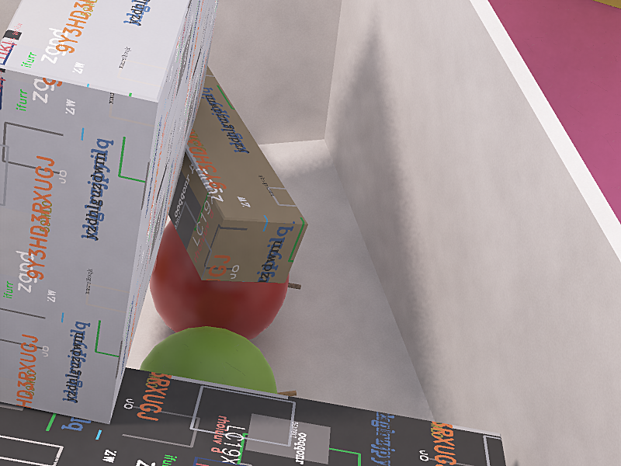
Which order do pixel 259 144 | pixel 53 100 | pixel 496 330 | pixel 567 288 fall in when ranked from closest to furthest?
pixel 53 100 < pixel 567 288 < pixel 496 330 < pixel 259 144

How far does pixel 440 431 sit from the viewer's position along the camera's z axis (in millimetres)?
580

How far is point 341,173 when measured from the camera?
84.1 cm

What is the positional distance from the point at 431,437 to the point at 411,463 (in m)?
0.03

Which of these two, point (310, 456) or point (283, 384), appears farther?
point (283, 384)

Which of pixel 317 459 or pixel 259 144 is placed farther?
pixel 259 144

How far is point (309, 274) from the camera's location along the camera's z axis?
78.2 centimetres

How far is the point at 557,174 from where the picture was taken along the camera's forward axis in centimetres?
53.4

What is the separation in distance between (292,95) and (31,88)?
1.363ft

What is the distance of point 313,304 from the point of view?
0.77 meters

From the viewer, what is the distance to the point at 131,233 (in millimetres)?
473

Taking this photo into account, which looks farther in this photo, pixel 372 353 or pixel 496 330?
pixel 372 353

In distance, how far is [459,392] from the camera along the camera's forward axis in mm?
669

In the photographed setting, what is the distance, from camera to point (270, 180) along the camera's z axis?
2.185 feet

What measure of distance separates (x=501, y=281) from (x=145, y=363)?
171mm

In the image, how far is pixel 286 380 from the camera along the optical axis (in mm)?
722

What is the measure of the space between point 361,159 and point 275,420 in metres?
0.27

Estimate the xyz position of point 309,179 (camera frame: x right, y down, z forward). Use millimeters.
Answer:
(-1, -33, 844)

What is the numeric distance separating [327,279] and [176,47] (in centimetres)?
33.3

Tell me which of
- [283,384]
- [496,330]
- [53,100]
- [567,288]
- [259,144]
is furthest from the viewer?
[259,144]

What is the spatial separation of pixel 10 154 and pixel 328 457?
7.06 inches

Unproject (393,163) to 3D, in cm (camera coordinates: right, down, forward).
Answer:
(4.5, -3.7, 73.7)

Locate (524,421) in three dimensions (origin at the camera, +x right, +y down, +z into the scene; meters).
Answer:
(0.092, 0.081, 0.592)
